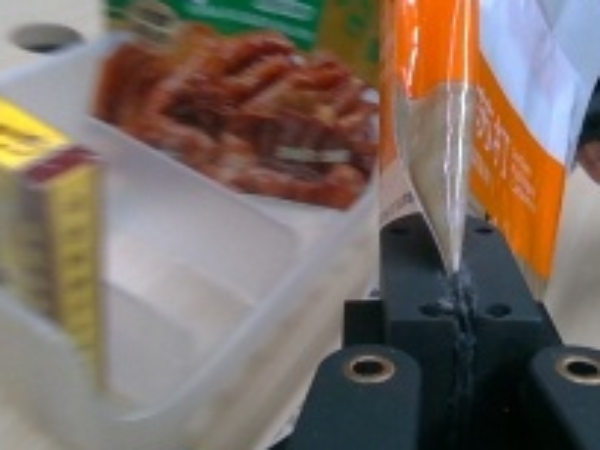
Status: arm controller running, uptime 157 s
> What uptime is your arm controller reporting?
157 seconds
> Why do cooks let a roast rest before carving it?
Resting helps the meat hold on to its juices when it is cut.
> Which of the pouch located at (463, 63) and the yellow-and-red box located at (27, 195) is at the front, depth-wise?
the pouch
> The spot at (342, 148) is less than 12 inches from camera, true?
no
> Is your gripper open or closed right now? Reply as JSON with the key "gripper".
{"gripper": "closed"}
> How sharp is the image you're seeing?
It is fairly soft overall, with the left side and background noticeably blurred.
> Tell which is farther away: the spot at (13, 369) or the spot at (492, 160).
the spot at (13, 369)
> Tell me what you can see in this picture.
My black gripper is pinching an orange and white package, beside a translucent plastic bin with a yellow item in it and a package showing reddish-brown food behind.
